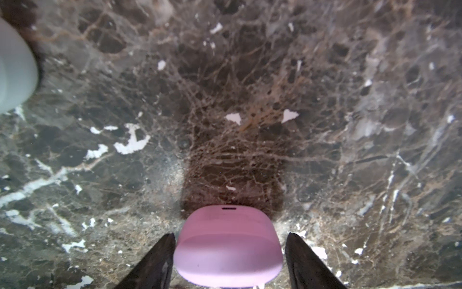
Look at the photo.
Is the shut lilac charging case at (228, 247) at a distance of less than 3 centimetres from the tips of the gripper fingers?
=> Yes
